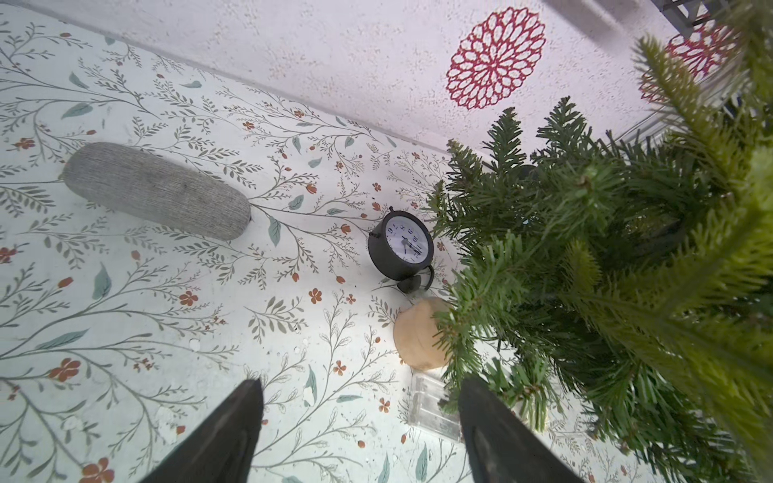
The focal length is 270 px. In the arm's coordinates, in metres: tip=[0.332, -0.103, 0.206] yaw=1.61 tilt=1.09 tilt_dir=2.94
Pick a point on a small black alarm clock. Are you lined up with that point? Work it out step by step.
Small black alarm clock: at (402, 244)
Going straight down, the gripper lands at: (277, 412)
Error right in the picture ≈ 0.123 m
Error up in the picture ≈ 0.177 m
Picture right, in the arm's axes = (cos(yaw), sin(yaw)) = (cos(1.61), sin(1.61)) = (-0.039, 0.999)
Picture up, in the arm's axes = (-sin(yaw), cos(yaw)) = (-0.999, -0.039)
Move = error right · picture right + error up · picture up = 0.123 · (-0.039, 0.999) + 0.177 · (-0.999, -0.039) = (-0.182, 0.116) m
New position = tip + move = (0.332, -0.103) + (-0.182, 0.116) = (0.150, 0.013) m
Distance to move = √((-0.182)² + 0.116²) = 0.216 m
Lined up (within 0.02 m)? 0.216 ≥ 0.02, so no
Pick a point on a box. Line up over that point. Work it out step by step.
Box: at (430, 407)
Going straight down, the gripper lands at: (277, 412)
Error right in the picture ≈ 0.172 m
Error up in the picture ≈ 0.006 m
Picture right, in the arm's axes = (cos(yaw), sin(yaw)) = (cos(1.61), sin(1.61)) = (-0.039, 0.999)
Picture up, in the arm's axes = (-sin(yaw), cos(yaw)) = (-0.999, -0.039)
Move = error right · picture right + error up · picture up = 0.172 · (-0.039, 0.999) + 0.006 · (-0.999, -0.039) = (-0.013, 0.172) m
New position = tip + move = (0.332, -0.103) + (-0.013, 0.172) = (0.319, 0.069) m
Distance to move = √((-0.013)² + 0.172²) = 0.172 m
Lined up already (within 0.02 m)? 0.172 ≥ 0.02, so no
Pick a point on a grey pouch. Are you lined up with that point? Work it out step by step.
Grey pouch: at (155, 190)
Going straight down, the gripper lands at: (277, 412)
Error right in the picture ≈ -0.148 m
Error up in the picture ≈ 0.170 m
Picture right, in the arm's axes = (cos(yaw), sin(yaw)) = (cos(1.61), sin(1.61)) = (-0.039, 0.999)
Picture up, in the arm's axes = (-sin(yaw), cos(yaw)) = (-0.999, -0.039)
Move = error right · picture right + error up · picture up = -0.148 · (-0.039, 0.999) + 0.170 · (-0.999, -0.039) = (-0.164, -0.154) m
New position = tip + move = (0.332, -0.103) + (-0.164, -0.154) = (0.168, -0.257) m
Distance to move = √((-0.164)² + (-0.154)²) = 0.225 m
Lined up (within 0.02 m)? 0.225 ≥ 0.02, so no
